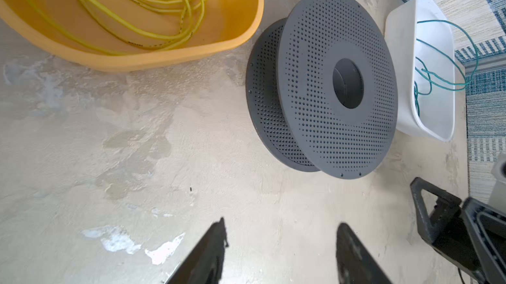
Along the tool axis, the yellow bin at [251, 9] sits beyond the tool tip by 15.3cm.
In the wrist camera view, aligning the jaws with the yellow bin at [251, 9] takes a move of 2.3cm to the left and 7.7cm up.
